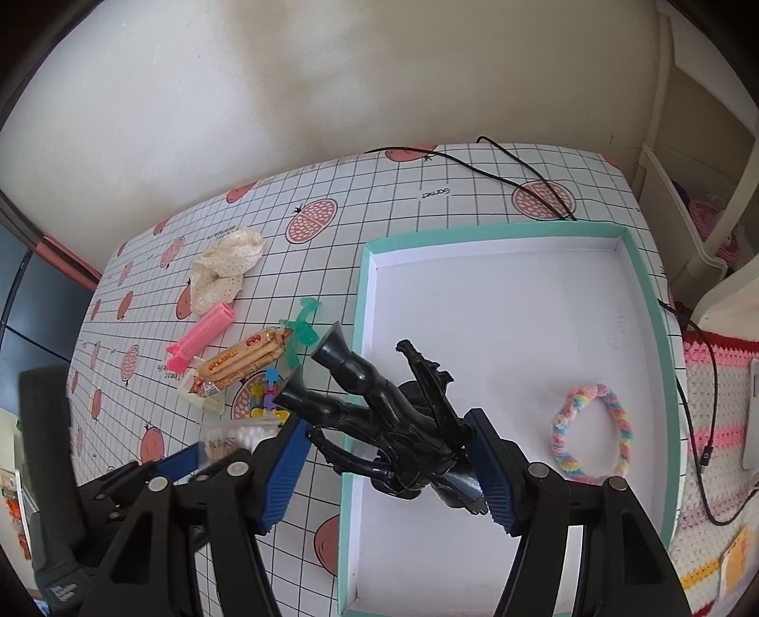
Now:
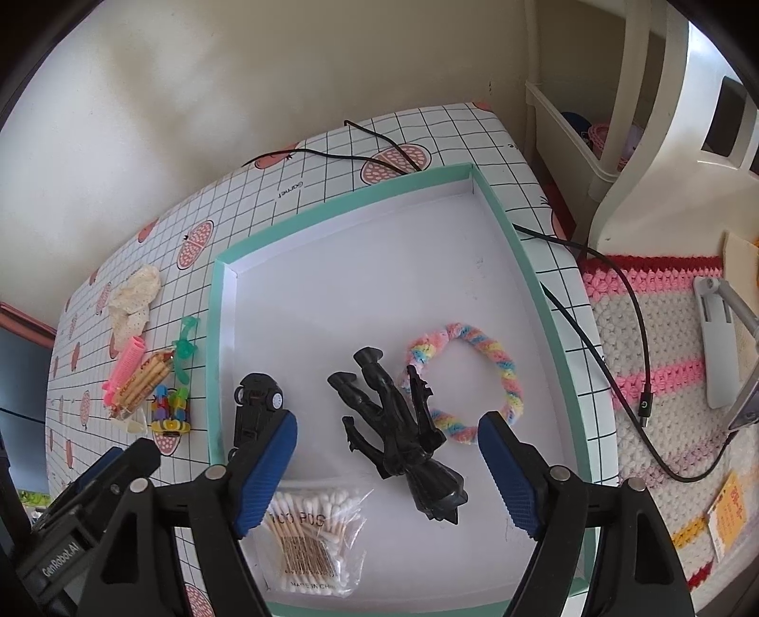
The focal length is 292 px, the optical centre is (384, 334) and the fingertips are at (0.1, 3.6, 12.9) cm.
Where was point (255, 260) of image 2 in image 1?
[401, 258]
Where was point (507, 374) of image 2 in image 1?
[626, 442]
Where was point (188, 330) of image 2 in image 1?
[307, 312]
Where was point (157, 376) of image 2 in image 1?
[266, 356]
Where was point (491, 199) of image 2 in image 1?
[637, 264]
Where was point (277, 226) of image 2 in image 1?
[430, 231]
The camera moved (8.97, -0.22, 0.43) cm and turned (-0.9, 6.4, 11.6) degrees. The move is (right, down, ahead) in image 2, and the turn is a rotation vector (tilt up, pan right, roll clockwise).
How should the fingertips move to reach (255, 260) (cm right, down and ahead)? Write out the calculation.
Same point in image 1: (401, 258)
Lens distortion: too large to triangulate
Estimated depth ≈ 23.0 cm
Right of the camera ≈ -11.2 cm
Down from the camera ≈ -6.4 cm
From the fingertips = (right, down, depth) - fingertips = (-11.2, -6.4, 23.0) - (0.1, 3.6, 12.9) = (-11.3, -10.0, 10.1) cm
Is that point where the fingertips would close? no
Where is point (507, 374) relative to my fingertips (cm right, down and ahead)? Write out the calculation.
Same point in image 1: (626, 442)
Lens distortion: too large to triangulate
Estimated depth ≈ 14.5 cm
Right of the camera ≈ 6.5 cm
Down from the camera ≈ 2.1 cm
From the fingertips = (right, down, depth) - fingertips = (6.5, 2.1, 14.5) - (0.1, 3.6, 12.9) = (6.4, -1.5, 1.6) cm
Is that point where the fingertips would close? no
